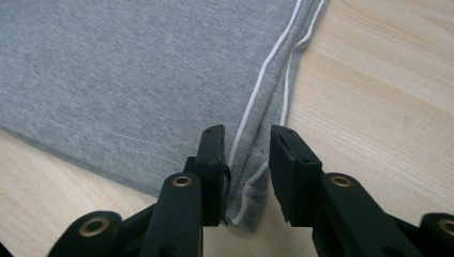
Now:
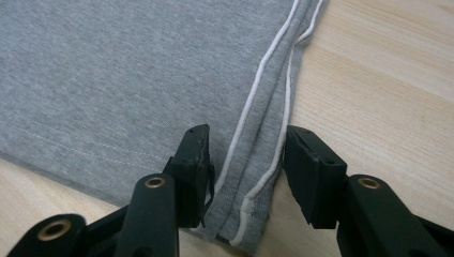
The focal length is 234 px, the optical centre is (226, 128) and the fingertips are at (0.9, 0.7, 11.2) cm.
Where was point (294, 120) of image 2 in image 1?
[291, 117]
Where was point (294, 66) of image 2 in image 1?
[293, 69]
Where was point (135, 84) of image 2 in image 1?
[148, 81]
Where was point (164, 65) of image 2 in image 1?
[175, 65]
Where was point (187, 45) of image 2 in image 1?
[196, 47]
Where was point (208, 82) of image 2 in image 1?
[214, 82]
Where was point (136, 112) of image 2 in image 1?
[149, 106]
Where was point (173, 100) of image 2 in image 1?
[183, 96]
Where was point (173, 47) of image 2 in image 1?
[184, 49]
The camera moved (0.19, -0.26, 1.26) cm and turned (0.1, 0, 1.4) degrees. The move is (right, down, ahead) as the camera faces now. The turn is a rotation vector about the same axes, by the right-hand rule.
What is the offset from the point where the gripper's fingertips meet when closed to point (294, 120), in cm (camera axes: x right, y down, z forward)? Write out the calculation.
Same point in image 1: (291, 117)
Lens distortion: small
Corrected for the turn = (291, 117) rotated by (-0.1, 0, -1.4) degrees = (291, 116)
Parallax in y = 116 - 120 = -4 px, too small to triangulate
Depth: about 10.5 cm
Right of the camera = (x - centre x) * depth / focal length = (294 - 226) * 10.5 / 234 = 3.1 cm
Down from the camera = (y - centre y) * depth / focal length = (120 - 128) * 10.5 / 234 = -0.4 cm
Offset = (right, down, depth) - fingertips = (3.1, -0.4, 10.5) - (0.9, 0.7, 11.2) = (2.2, -1.1, -0.7) cm
Between the fingers? maybe
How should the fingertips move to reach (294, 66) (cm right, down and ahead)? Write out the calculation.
Same point in image 1: (293, 69)
Lens distortion: small
Corrected for the turn = (293, 69) rotated by (-0.1, 0, -1.4) degrees = (292, 68)
Parallax in x = 292 - 294 = -2 px, too small to triangulate
Depth: about 13.4 cm
Right of the camera = (x - centre x) * depth / focal length = (294 - 226) * 13.4 / 234 = 3.9 cm
Down from the camera = (y - centre y) * depth / focal length = (66 - 128) * 13.4 / 234 = -3.6 cm
Offset = (right, down, depth) - fingertips = (3.9, -3.6, 13.4) - (0.9, 0.7, 11.2) = (3.0, -4.3, 2.2) cm
Between the fingers? no
